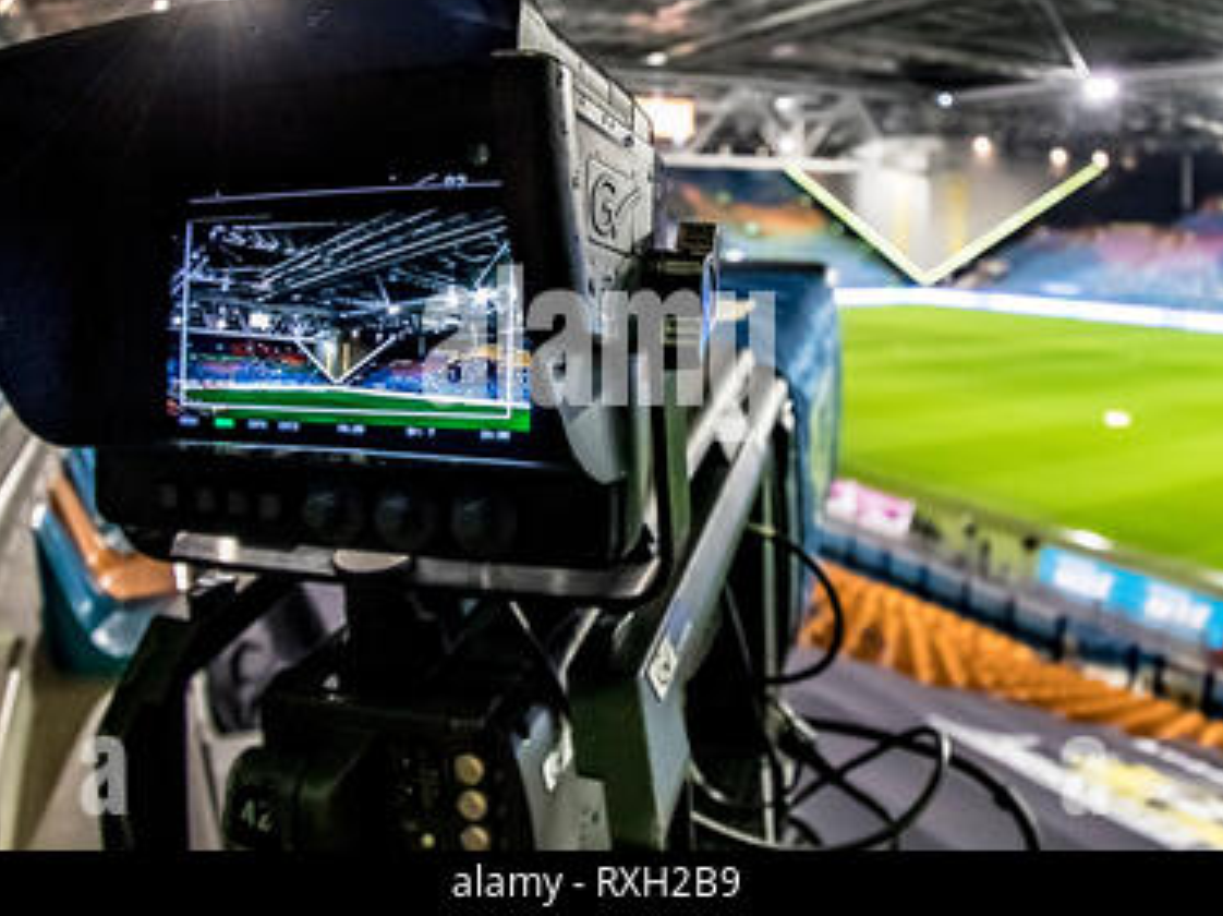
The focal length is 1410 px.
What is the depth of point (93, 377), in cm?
62.8
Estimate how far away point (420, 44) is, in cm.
50.5
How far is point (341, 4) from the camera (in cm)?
49.9
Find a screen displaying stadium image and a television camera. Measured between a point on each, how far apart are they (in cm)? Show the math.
Screen displaying stadium image: at (348, 318), depth ≈ 55.9 cm
Television camera: at (397, 407), depth ≈ 55.4 cm
Gap in the image plane ≈ 4.0 cm
Depth gap = 55.9 − 55.4 = 0.5 cm
Total distance = √(gap in the image plane² + depth gap²) = √(4.0² + 0.5²) = 4.0 cm
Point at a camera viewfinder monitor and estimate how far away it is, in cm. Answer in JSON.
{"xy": [305, 269], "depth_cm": 56.6}
